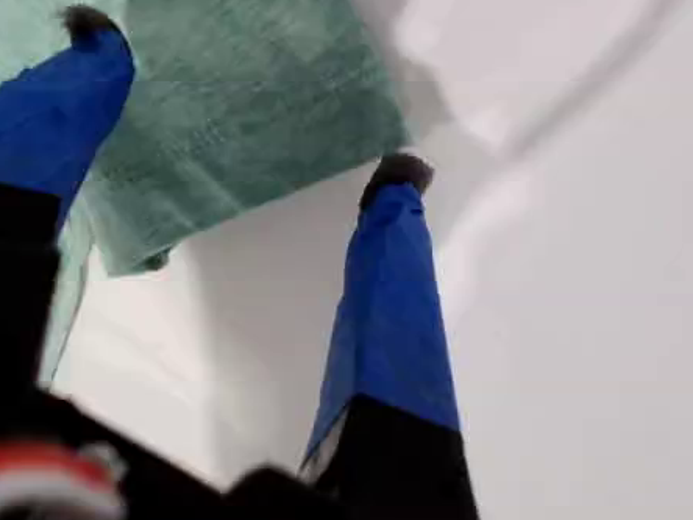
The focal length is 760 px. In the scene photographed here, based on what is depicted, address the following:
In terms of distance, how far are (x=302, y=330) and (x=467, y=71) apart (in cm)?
9.6

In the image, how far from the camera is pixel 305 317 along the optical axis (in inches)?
9.40

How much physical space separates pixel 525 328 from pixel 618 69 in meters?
0.076

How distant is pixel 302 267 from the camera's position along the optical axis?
232 mm

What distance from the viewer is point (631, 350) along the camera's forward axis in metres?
0.210

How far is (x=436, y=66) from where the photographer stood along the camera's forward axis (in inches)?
7.61

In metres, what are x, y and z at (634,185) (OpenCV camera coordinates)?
(0.073, -0.019, 0.192)

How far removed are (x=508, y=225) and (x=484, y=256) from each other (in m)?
0.012

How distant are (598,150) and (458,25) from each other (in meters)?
0.047

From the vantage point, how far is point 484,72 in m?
0.191

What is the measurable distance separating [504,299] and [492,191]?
0.032 m

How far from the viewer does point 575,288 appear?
0.208 metres

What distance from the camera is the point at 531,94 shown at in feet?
0.623

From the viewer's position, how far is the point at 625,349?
0.690ft

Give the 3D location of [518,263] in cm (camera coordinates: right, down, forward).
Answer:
(4.8, 0.1, 21.0)

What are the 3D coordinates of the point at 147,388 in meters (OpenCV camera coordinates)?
(-0.070, 0.045, 0.275)

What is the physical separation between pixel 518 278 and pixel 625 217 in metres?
0.033

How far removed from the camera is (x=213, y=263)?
0.240 metres
